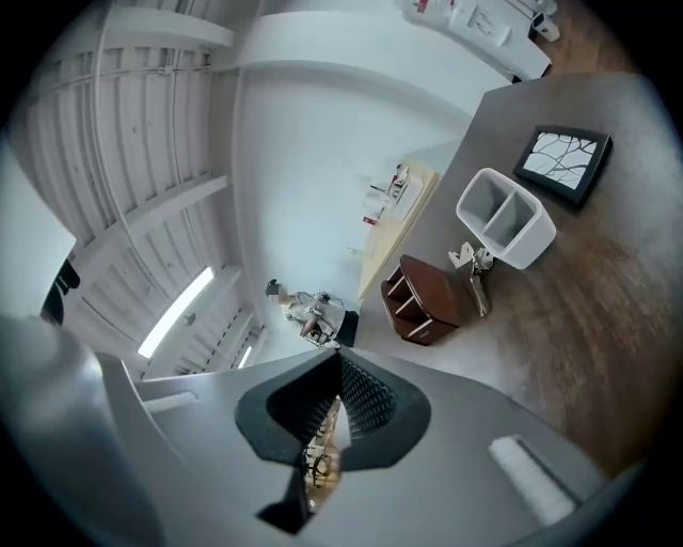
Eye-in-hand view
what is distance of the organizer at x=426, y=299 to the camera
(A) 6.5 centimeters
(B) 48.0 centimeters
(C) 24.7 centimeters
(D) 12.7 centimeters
(C)
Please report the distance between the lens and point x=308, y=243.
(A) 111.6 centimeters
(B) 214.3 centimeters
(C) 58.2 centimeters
(B)
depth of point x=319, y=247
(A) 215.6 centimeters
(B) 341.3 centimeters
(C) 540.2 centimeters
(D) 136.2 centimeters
(A)
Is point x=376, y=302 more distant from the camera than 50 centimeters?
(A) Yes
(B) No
(A)
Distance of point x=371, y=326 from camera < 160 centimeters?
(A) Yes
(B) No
(A)
